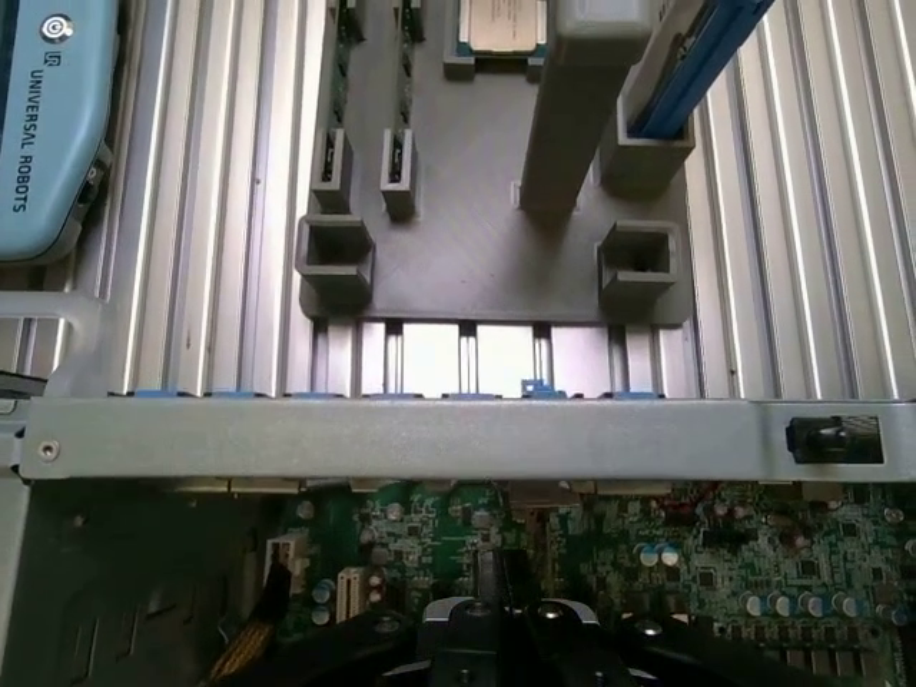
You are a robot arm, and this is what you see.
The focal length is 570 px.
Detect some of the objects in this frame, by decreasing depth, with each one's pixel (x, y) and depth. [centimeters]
- blue plastic part: [59, 96]; 28.9 cm
- green circuit board: [822, 587]; 24.9 cm
- blue plastic part: [726, 25]; 20.4 cm

